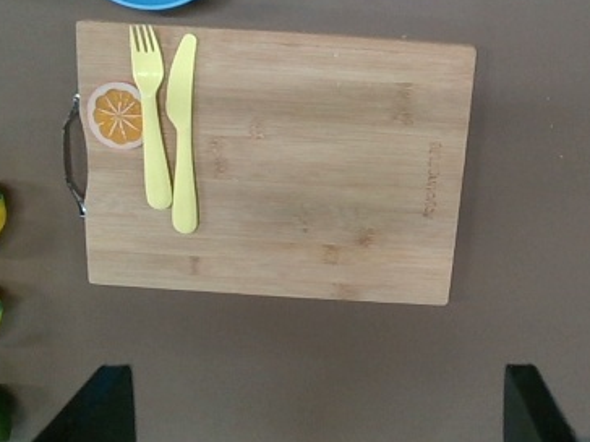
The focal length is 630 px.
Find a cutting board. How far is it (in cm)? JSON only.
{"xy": [331, 138], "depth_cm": 53.3}
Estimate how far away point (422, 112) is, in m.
0.53
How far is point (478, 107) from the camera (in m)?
0.54
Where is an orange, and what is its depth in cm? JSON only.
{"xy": [115, 109], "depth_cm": 52.2}
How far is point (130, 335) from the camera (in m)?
0.59
